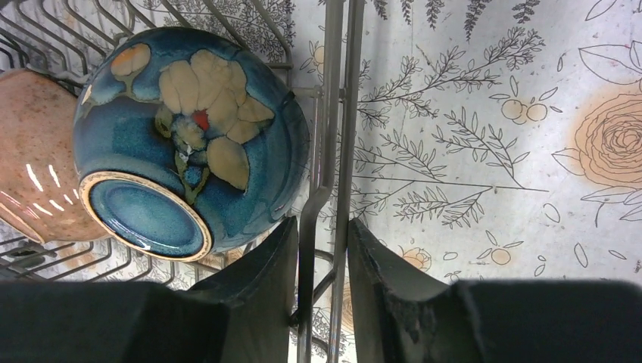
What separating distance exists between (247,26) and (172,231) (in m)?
0.137

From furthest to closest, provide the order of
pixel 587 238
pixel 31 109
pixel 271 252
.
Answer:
1. pixel 31 109
2. pixel 587 238
3. pixel 271 252

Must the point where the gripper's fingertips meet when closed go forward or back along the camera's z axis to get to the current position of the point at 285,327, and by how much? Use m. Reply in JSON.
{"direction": "back", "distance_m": 0.036}

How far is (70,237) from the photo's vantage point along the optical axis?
0.719ft

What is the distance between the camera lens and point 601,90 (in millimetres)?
140

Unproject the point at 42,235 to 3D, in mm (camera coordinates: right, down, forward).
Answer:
(-182, 33, 209)

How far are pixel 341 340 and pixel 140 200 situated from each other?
0.170m

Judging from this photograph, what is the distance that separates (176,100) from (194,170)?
0.028 m

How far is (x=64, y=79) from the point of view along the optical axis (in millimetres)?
296

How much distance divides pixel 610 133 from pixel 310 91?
14.5cm

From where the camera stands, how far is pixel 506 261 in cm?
17.4

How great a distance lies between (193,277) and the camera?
29.0 cm

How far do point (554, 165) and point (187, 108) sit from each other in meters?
0.167

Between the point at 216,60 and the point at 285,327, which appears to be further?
the point at 216,60

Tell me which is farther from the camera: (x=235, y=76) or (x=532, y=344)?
(x=235, y=76)

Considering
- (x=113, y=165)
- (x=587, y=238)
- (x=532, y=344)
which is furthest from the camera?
(x=587, y=238)

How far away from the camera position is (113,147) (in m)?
0.127

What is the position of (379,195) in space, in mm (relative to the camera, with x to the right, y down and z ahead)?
(33, 6, 196)

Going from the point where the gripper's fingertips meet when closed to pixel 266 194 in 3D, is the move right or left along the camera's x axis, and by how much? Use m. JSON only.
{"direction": "left", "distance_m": 0.026}

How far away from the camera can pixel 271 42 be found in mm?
203

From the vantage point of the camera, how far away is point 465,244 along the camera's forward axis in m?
0.181

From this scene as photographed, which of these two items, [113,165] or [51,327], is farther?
[113,165]

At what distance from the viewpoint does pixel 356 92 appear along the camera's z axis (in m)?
0.182

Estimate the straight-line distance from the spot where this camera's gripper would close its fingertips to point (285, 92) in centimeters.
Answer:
6.7

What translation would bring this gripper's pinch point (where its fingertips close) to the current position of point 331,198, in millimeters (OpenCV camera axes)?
(6, -10, 61)

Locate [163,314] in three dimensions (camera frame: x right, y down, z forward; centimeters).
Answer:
(-1.8, 1.5, 3.7)

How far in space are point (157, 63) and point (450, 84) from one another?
136mm
